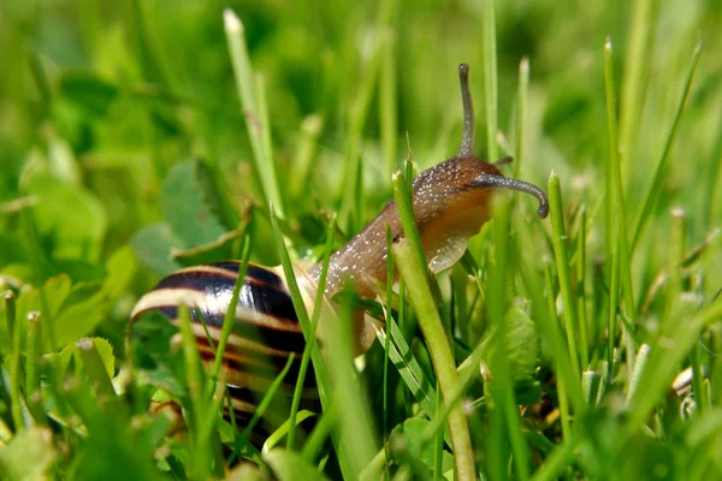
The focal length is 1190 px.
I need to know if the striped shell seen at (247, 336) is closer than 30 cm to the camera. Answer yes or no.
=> yes
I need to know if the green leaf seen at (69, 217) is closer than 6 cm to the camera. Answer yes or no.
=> no
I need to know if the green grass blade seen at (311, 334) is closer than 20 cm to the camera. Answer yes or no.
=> yes
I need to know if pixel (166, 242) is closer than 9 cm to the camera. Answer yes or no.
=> no
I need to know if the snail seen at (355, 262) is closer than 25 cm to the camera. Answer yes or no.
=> yes
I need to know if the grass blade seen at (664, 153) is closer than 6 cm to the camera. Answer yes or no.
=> no
